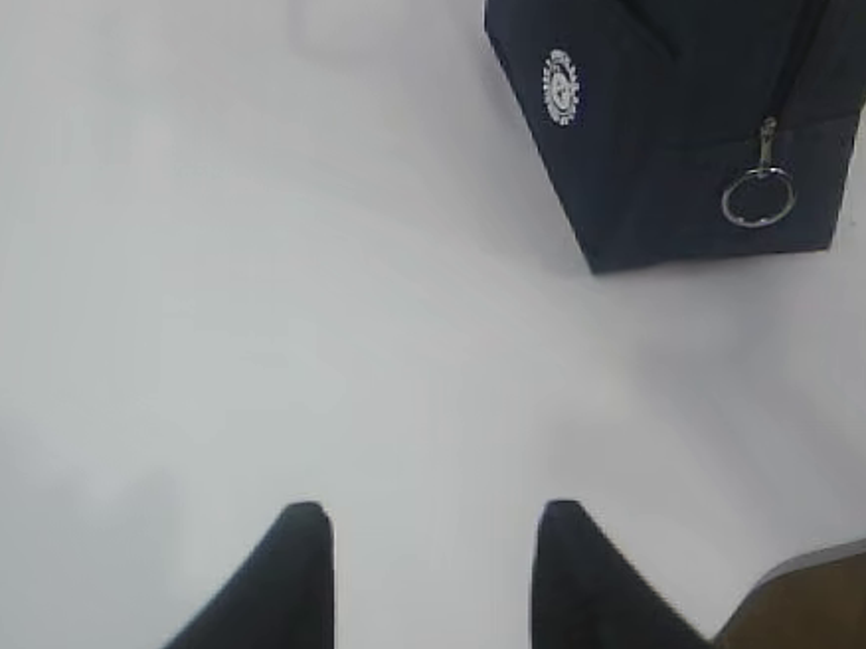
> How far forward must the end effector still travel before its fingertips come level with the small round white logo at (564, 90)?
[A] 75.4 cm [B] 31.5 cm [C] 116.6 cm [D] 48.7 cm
[B] 31.5 cm
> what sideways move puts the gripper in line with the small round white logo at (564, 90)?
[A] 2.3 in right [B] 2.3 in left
[A] 2.3 in right
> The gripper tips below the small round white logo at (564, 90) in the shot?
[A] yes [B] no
[A] yes
